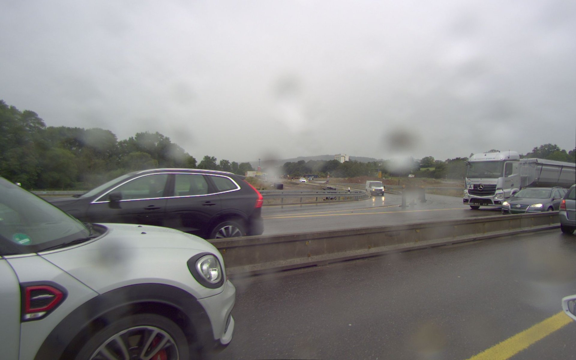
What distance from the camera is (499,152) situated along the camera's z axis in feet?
59.3

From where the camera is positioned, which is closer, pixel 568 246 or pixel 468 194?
pixel 568 246

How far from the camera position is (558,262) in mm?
8895

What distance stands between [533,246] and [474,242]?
10.6 ft

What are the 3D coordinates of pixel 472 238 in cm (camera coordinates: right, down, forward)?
(479, 143, 776)

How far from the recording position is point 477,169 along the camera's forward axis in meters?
18.8

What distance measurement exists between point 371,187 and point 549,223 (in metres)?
35.8

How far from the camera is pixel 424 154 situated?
22.6 metres

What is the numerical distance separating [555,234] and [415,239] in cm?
575

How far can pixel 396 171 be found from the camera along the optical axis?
23.5 meters

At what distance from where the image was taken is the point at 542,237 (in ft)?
30.6

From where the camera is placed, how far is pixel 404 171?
2319 centimetres

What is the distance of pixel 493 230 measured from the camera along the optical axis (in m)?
8.65

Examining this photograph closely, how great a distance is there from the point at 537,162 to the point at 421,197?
30.6 feet

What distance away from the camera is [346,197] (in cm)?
2983

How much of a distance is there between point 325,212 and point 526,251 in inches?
290

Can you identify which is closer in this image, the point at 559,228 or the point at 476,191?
the point at 559,228

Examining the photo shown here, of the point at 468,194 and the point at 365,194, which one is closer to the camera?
the point at 468,194

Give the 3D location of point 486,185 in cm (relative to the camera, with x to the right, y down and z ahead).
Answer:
(1212, 19, 1821)

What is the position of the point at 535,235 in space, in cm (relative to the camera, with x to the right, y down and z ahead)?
(897, 185, 1080)

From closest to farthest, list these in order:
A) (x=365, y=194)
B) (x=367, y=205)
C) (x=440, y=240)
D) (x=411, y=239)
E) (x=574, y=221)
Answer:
(x=411, y=239)
(x=440, y=240)
(x=574, y=221)
(x=367, y=205)
(x=365, y=194)

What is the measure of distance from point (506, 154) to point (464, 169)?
2.37 metres

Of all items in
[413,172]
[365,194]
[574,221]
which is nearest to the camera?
[574,221]
